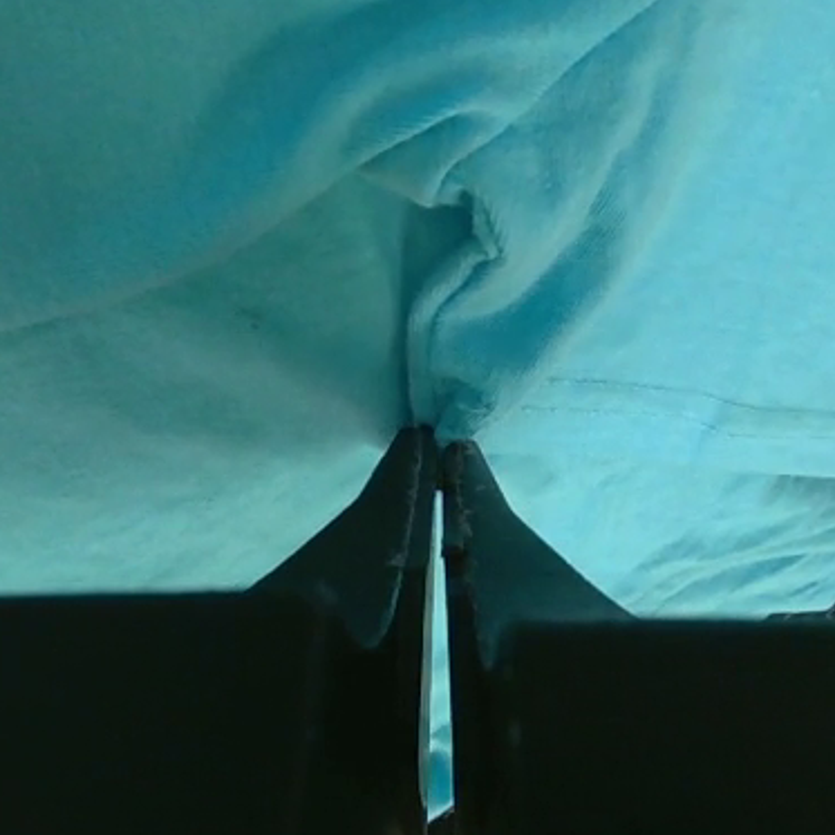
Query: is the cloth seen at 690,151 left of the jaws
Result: nope
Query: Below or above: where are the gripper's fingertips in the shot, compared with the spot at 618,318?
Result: below
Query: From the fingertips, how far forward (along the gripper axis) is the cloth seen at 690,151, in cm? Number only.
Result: 2.3
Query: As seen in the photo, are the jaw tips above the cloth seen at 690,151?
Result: nope
